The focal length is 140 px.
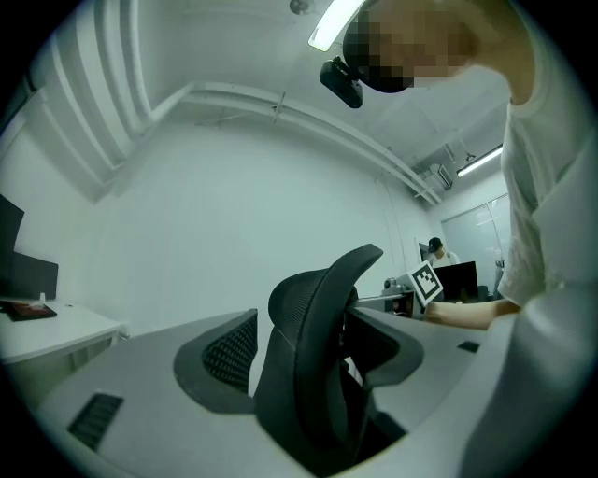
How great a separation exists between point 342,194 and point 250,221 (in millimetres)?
1092

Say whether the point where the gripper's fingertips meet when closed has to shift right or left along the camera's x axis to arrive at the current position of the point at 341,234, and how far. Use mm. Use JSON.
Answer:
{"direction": "right", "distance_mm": 419}

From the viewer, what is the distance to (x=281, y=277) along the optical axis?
3.442ft

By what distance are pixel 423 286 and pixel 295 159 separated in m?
1.640

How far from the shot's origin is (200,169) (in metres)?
1.029

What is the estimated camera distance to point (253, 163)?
124.8cm

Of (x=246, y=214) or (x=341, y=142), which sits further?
(x=341, y=142)

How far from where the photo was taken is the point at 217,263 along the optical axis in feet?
2.966

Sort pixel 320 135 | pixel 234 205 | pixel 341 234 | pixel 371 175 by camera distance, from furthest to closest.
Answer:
pixel 371 175 > pixel 320 135 > pixel 341 234 > pixel 234 205

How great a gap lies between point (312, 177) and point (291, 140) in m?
0.622

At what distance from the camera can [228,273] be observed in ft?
3.004

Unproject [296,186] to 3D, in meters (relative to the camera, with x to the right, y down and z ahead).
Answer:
(-0.026, -0.535, 1.354)

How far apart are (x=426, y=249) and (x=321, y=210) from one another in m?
2.358

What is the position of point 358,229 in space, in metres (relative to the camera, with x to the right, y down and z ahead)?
(0.661, -0.118, 1.508)

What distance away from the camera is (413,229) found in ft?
6.859

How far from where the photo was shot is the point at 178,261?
2.620 feet

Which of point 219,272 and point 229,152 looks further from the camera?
point 229,152

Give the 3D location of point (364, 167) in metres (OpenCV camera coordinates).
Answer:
(1.056, -1.165, 2.010)

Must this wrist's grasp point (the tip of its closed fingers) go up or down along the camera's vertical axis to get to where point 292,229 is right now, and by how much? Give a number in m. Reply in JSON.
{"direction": "up", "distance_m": 0.143}

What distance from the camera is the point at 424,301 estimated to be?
7.32 inches

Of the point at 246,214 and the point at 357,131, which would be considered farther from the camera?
the point at 357,131

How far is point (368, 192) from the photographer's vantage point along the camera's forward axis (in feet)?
5.951

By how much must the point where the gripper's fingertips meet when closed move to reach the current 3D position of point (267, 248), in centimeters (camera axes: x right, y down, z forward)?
(-25.2, 1.7, 96.2)

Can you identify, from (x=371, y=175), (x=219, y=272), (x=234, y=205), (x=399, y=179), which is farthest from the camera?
(x=399, y=179)

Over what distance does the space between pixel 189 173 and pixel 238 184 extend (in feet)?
1.531

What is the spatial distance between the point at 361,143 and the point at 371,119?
1.824ft

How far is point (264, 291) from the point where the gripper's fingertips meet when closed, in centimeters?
95.8
